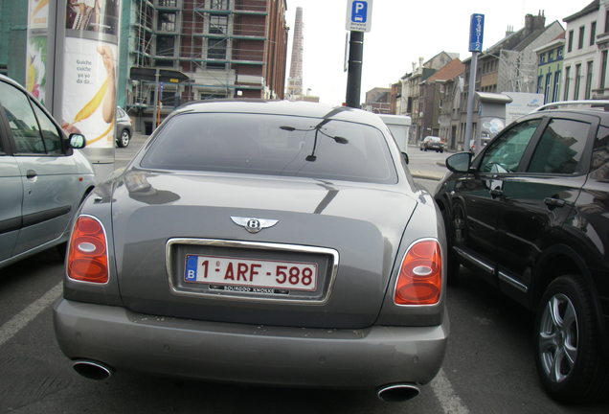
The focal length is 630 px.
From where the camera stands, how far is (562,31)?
245 feet

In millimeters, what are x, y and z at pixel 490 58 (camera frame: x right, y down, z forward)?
(22958, -18236, 77562)

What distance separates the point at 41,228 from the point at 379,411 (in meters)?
3.48

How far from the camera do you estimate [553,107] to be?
4688 mm

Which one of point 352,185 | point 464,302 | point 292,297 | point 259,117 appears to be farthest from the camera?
point 464,302

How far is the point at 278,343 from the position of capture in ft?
8.09

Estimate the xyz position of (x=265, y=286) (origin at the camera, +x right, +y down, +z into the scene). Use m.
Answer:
(-0.16, 0.32, 2.54)

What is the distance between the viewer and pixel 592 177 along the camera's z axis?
341 cm

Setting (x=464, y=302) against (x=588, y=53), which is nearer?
(x=464, y=302)

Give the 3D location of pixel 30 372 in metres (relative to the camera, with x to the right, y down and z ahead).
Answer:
(-1.47, 0.89, 3.38)

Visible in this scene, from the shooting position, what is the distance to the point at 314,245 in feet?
8.27

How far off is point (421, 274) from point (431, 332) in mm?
243

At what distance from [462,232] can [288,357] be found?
3366 millimetres

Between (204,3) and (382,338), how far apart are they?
217 feet

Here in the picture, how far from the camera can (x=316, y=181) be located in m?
3.09

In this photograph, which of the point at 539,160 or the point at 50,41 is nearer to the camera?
the point at 539,160

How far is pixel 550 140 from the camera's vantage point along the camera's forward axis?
4.28 meters

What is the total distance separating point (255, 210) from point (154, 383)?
1307mm

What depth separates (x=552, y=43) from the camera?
60.9 meters

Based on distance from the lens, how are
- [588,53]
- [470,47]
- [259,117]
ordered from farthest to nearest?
[588,53] → [470,47] → [259,117]

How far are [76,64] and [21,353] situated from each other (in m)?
7.88

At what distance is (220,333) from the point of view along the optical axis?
249 cm

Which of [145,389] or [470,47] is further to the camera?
[470,47]
